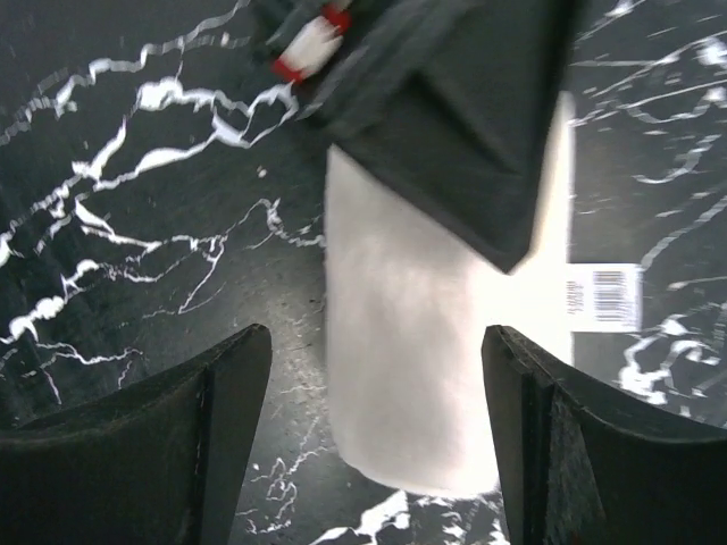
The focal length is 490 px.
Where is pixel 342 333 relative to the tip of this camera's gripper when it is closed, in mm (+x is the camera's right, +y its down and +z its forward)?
(-12, 7, 57)

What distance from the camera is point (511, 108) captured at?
4.57 inches

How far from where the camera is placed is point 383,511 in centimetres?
23.2

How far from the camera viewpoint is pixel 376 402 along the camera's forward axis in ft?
0.671

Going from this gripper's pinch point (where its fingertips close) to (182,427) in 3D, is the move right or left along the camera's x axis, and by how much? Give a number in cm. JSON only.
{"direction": "left", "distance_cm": 3.5}

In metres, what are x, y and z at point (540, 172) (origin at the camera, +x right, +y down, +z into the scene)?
(0.048, -0.027, 0.129)

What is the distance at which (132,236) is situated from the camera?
23.4 centimetres

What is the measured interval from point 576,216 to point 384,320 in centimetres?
10.1

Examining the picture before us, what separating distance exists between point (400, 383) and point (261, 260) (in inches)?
3.34

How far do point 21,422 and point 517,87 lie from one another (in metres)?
0.262

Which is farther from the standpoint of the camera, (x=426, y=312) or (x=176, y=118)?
(x=176, y=118)

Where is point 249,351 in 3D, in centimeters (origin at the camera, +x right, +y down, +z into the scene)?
(-2.9, 2.0, 12.9)

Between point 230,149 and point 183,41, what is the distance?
5.2cm

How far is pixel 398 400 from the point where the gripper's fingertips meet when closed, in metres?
0.063

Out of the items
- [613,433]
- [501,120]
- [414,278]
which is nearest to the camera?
[613,433]

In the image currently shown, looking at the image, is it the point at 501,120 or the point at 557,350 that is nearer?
the point at 501,120

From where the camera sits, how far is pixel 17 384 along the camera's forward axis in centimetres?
24.2

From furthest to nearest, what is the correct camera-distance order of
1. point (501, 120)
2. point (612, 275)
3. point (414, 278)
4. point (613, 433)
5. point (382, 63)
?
1. point (612, 275)
2. point (414, 278)
3. point (501, 120)
4. point (382, 63)
5. point (613, 433)

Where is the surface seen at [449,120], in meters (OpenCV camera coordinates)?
(0.020, -0.035, 0.114)

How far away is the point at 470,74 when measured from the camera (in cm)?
10.8

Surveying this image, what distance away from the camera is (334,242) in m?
0.206

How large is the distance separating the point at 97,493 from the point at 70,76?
22.6 cm

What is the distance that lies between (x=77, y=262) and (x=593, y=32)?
0.257 m

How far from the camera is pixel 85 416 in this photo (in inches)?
3.29

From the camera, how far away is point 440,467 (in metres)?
0.198

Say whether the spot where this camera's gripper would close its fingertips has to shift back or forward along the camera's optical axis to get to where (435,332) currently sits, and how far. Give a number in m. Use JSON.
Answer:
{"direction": "forward", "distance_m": 0.043}

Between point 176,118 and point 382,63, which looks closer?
point 382,63
